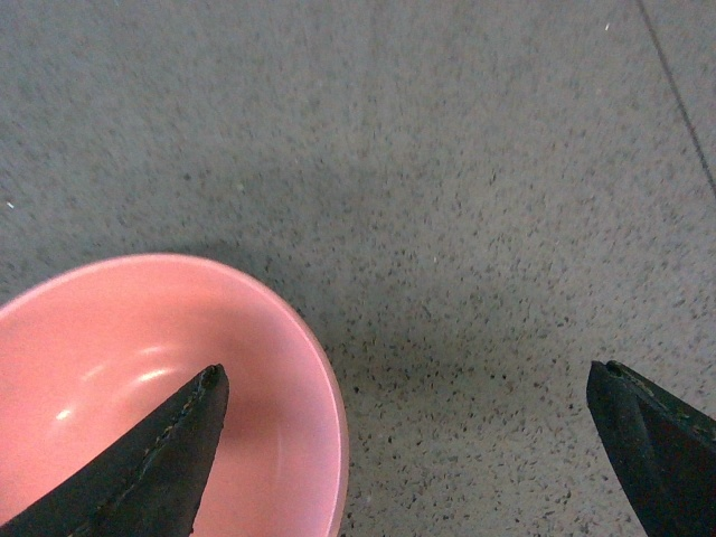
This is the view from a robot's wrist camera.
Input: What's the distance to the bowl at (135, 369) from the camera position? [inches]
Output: 7.4 inches
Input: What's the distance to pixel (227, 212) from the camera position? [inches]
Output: 9.5 inches
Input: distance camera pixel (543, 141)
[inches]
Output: 10.6 inches
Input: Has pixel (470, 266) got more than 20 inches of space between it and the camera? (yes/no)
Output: no
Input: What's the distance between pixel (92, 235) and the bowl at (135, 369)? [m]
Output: 0.088 meters
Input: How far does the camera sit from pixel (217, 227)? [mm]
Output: 237 millimeters
